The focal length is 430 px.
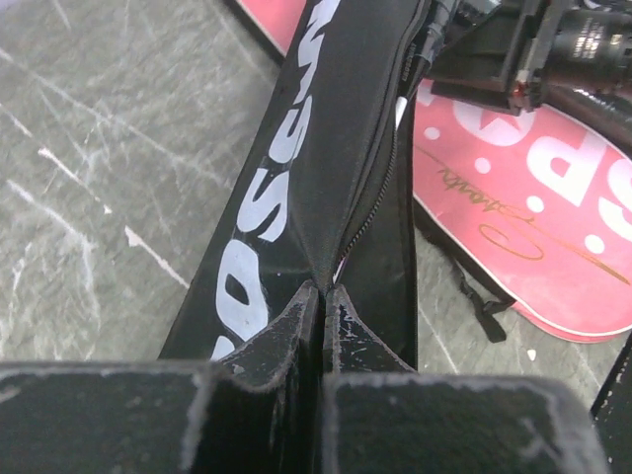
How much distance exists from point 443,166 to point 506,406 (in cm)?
41.9

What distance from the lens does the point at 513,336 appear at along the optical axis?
1.308 feet

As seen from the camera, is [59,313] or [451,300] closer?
[59,313]

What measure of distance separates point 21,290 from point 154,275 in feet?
0.341

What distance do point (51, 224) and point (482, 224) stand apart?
1.292 ft

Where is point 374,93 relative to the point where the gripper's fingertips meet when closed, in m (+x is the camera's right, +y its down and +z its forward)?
(0.019, -0.074, 0.014)

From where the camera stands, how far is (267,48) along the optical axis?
0.472 m

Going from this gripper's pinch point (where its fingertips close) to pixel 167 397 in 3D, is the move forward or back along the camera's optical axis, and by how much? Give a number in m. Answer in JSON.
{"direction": "back", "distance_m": 0.116}

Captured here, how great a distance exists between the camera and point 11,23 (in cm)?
45.3

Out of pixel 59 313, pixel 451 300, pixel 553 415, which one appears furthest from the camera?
pixel 451 300

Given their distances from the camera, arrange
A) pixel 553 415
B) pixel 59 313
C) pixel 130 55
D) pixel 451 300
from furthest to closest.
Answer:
pixel 130 55, pixel 451 300, pixel 59 313, pixel 553 415

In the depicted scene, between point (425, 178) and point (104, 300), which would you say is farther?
point (425, 178)

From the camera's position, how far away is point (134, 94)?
0.441 meters

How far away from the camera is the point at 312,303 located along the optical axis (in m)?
0.118

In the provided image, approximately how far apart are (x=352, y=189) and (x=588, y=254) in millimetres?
366

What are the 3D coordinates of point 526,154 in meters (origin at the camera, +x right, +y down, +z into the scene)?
(0.226, -0.088, 0.441)

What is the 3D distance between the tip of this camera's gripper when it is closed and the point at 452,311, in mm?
286

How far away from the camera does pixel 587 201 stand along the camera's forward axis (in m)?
0.429

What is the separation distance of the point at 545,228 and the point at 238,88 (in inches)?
13.75

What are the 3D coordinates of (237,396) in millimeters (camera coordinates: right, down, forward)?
(-7, 15, 41)

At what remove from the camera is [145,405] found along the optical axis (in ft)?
0.109

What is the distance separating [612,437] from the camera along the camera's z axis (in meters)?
0.373

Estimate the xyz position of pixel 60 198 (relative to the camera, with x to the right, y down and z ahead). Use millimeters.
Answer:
(-228, -34, 395)

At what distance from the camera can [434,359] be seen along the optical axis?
0.382 metres

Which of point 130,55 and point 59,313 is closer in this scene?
point 59,313

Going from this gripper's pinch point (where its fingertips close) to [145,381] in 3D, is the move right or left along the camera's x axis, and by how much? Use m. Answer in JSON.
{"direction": "left", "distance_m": 0.017}

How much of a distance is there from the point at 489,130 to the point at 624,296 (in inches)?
8.42
